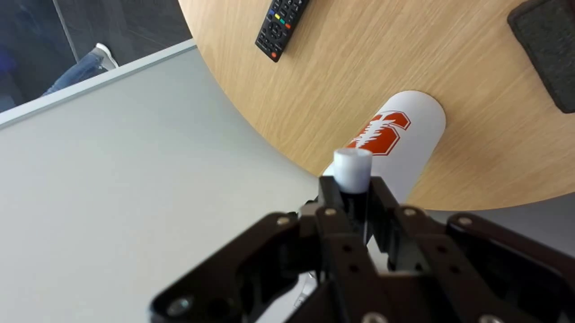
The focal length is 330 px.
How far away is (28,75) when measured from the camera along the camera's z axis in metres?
2.095

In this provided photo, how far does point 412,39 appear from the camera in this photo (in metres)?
0.434

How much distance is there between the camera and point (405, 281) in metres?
0.093

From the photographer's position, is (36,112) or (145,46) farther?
(145,46)

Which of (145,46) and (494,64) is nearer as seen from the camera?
(494,64)

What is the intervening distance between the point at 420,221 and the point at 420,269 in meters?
0.026

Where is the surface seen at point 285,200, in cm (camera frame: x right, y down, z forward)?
(-0.9, 7.5, 63.7)

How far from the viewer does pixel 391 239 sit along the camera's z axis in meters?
0.131

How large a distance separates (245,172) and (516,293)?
23.89 inches

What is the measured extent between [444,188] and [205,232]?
1.329 feet

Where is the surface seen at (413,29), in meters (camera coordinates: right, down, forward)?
(0.160, -0.172, 0.425)

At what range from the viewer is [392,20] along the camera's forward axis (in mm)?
435

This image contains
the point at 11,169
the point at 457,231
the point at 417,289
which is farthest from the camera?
the point at 11,169

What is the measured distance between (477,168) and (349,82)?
22.8 cm

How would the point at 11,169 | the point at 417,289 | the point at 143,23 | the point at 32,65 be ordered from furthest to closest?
the point at 32,65 → the point at 143,23 → the point at 11,169 → the point at 417,289

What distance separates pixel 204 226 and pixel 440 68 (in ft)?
1.468

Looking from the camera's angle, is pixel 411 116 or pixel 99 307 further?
pixel 99 307

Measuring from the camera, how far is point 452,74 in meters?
0.430

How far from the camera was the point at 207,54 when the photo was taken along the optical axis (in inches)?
26.31

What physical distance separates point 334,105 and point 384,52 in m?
0.128

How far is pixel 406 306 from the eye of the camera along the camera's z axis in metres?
0.084

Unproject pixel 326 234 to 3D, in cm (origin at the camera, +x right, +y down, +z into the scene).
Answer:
(1.2, 2.4, 10.9)

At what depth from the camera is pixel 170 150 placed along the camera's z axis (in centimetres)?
72.4
